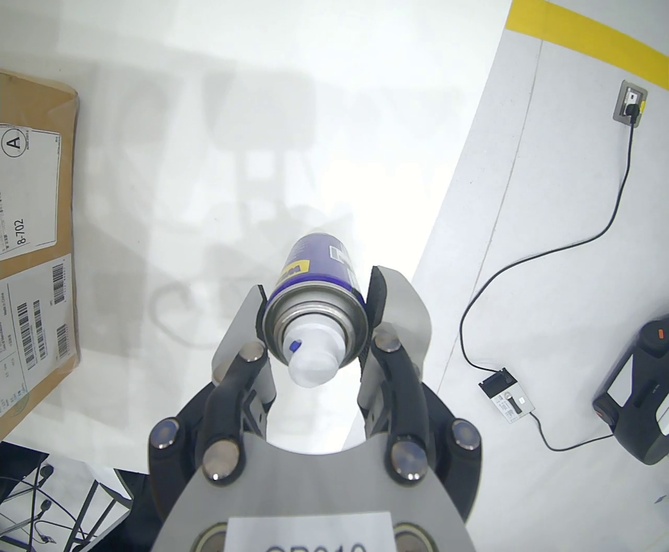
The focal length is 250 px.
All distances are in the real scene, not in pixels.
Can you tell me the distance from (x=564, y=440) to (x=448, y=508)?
1.914 meters

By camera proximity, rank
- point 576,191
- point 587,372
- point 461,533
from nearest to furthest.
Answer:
1. point 461,533
2. point 576,191
3. point 587,372

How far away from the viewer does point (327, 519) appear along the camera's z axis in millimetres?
52

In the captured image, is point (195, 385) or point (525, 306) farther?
point (525, 306)

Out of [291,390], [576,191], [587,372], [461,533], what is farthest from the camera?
[587,372]

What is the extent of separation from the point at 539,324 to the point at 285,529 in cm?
120.4

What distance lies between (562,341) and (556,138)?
80.3 centimetres

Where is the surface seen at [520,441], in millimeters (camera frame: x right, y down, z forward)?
(1016, 816, 1211)

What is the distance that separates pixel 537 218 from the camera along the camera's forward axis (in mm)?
740

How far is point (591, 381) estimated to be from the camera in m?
1.097

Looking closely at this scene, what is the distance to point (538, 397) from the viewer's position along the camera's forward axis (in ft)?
3.561

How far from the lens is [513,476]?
132.3cm

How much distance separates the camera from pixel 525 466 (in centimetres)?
129.8

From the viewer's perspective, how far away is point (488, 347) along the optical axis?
36.39 inches

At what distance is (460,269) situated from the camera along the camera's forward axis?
790 mm

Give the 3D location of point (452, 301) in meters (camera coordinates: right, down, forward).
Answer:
(0.442, 0.077, 0.834)

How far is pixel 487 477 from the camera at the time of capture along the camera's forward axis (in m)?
1.281

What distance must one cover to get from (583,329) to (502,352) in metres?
0.403

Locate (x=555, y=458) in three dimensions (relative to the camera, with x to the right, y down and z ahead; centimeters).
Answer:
(132.3, 98.8, 129.5)

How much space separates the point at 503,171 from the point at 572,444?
62.11 inches

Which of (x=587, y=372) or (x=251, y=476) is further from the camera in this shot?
(x=587, y=372)

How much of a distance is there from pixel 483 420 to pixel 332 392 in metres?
1.256
